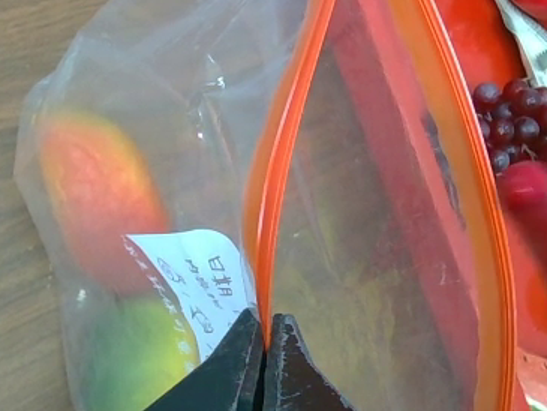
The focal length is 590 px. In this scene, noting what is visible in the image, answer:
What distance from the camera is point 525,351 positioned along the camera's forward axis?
0.453 m

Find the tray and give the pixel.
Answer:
(450,12)

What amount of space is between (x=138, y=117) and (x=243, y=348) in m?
0.157

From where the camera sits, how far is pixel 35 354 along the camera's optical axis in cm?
34.1

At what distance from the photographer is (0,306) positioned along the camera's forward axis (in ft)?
1.115

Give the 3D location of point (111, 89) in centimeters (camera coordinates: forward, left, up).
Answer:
(26.0, 7.0, 5.0)

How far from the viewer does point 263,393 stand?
0.093m

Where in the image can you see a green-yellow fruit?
[135,357]

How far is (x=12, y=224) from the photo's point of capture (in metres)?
0.351

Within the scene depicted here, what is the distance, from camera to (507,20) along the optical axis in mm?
512

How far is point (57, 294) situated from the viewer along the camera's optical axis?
1.155 feet

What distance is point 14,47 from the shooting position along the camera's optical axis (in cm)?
37.3

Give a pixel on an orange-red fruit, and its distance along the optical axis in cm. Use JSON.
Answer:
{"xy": [90, 185], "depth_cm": 24.7}

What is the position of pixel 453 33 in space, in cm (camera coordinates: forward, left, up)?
(50.4, -15.6, 14.9)
